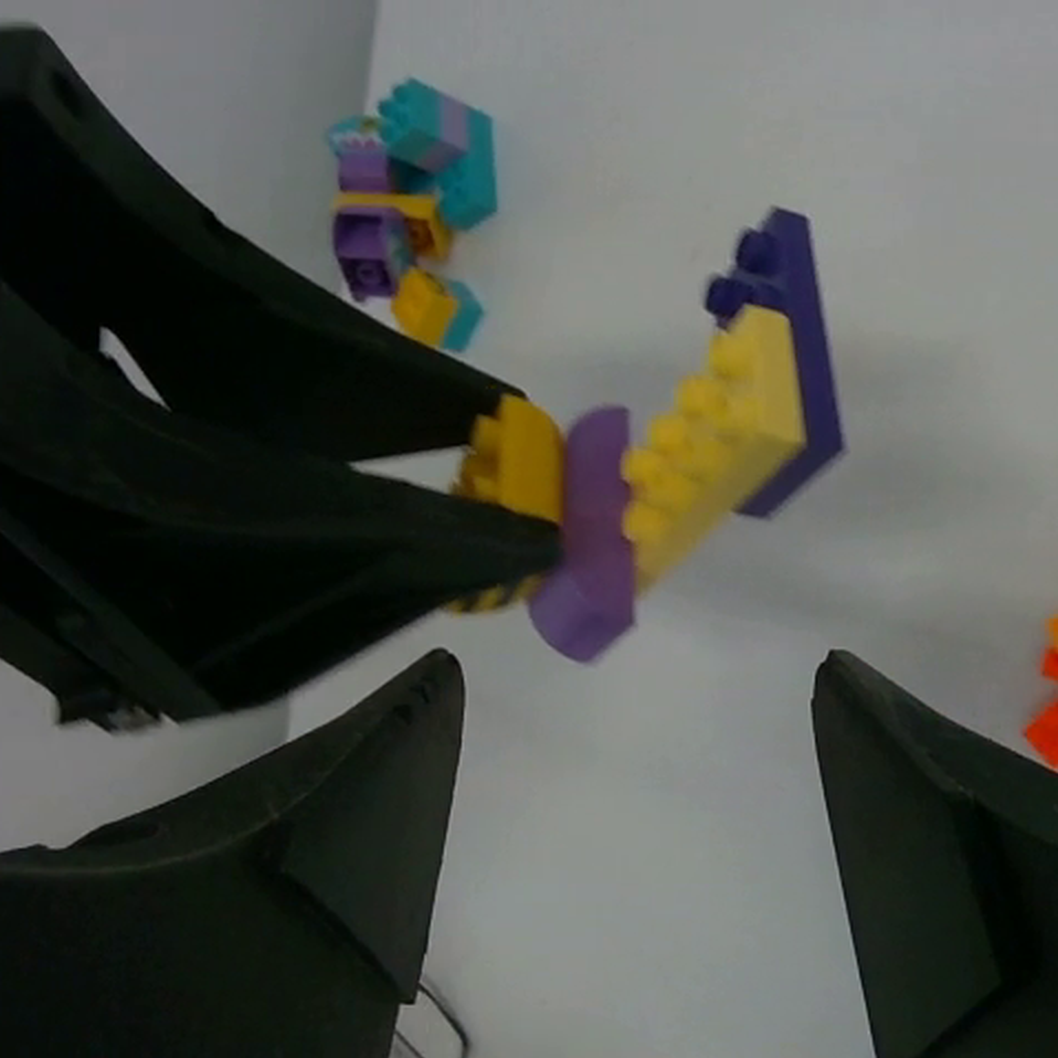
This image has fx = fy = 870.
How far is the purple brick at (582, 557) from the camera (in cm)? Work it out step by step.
Actual size: about 6.2 cm
Opposite edges: (582, 418), (582, 661)
Size in pixels = 661 - 418 = 243 px
Distance from the camera = focal length * actual size / size in pixels = 870 * 6.2 / 243 = 22.2 cm
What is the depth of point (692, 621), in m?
0.398
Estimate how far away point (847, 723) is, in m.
0.125
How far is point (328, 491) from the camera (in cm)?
15.4
